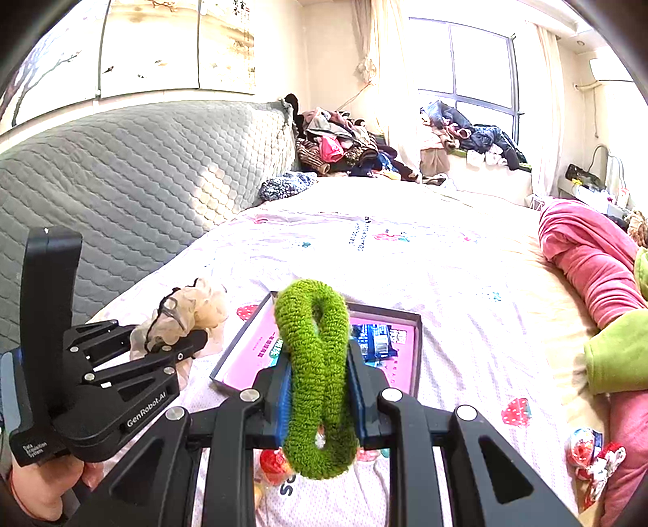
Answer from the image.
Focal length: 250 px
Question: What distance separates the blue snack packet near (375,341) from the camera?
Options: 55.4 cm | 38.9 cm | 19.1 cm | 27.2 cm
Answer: 38.9 cm

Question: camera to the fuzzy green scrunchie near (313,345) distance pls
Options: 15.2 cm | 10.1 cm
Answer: 10.1 cm

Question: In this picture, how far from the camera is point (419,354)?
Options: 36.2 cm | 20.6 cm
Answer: 36.2 cm

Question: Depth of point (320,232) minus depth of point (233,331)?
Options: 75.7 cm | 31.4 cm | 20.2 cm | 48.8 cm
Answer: 31.4 cm

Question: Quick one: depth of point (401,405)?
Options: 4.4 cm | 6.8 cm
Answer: 6.8 cm

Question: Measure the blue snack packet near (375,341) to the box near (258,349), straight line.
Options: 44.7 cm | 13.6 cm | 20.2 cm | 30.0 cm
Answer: 20.2 cm

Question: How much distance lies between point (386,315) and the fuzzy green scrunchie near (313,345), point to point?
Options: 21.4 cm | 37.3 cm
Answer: 37.3 cm

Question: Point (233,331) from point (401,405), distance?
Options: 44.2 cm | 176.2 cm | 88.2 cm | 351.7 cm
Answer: 44.2 cm

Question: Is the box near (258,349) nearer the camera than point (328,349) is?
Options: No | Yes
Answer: No

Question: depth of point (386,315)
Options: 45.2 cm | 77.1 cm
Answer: 45.2 cm

